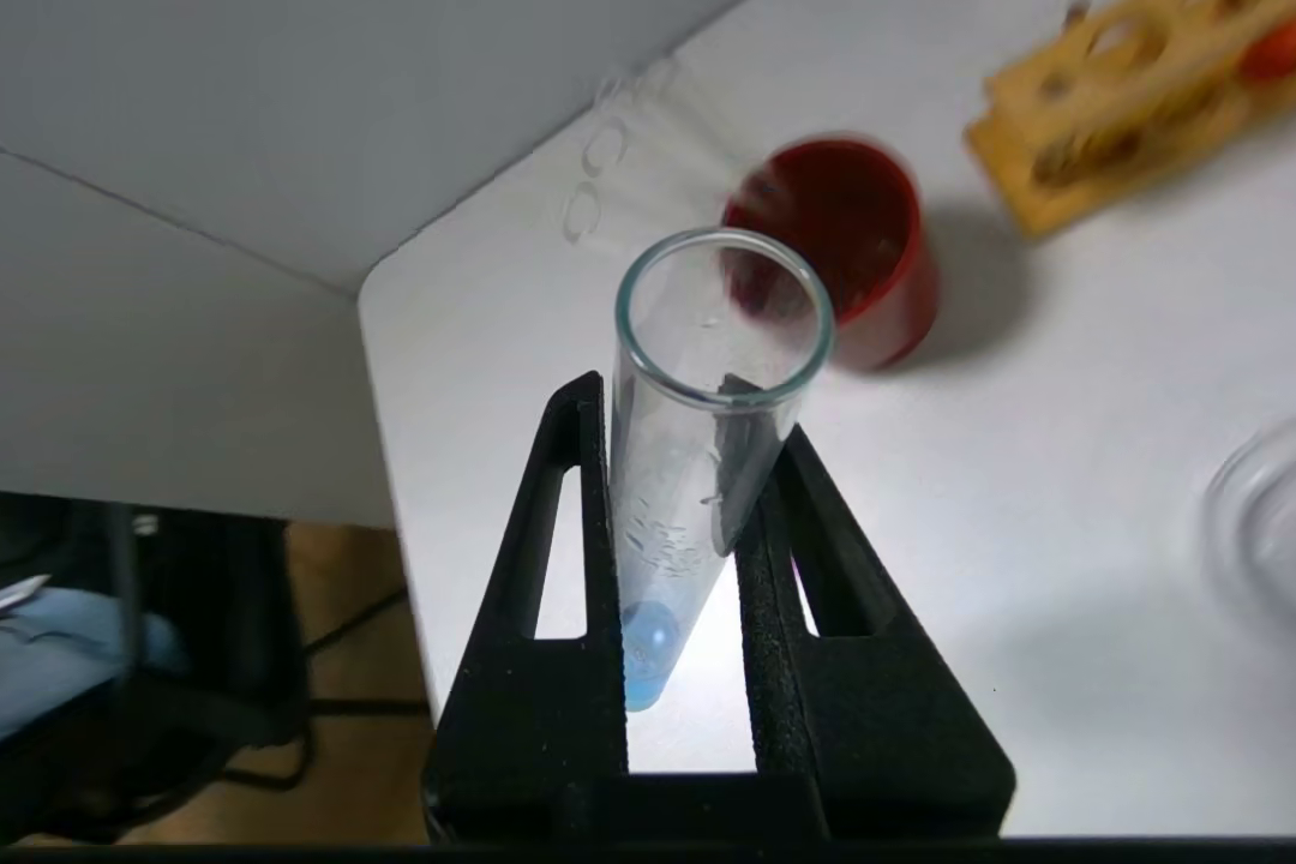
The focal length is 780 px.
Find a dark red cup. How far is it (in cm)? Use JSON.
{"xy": [831, 199], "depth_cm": 33.7}
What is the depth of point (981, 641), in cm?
32.7
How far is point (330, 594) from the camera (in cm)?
177.8
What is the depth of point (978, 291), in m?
0.35
